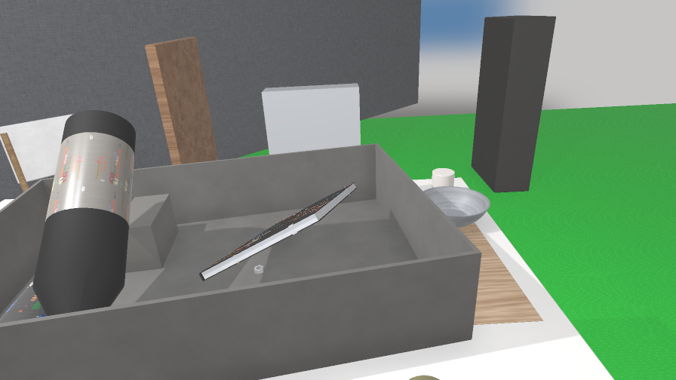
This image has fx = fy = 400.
Going straight from the block at (150, 232) to the bowl at (459, 203) covers 538 mm.
Measured point to point, the book at (281, 233) and pixel (375, 379) are 187 mm apart.
The distance between the camera and the bowl at (459, 203) comes out to 761 mm.
Of the pair the bottle at (87, 216) and the block at (150, 232), the one farther out is the block.
The book at (281, 233) is at a depth of 458 mm.
Relative to the camera, pixel (324, 172) sits at a depth of 780 mm.
The picture puts pixel (468, 289) at a depth of 439 mm.
The segment joining pixel (119, 297) and the bottle at (87, 216) has a length of 168 mm.
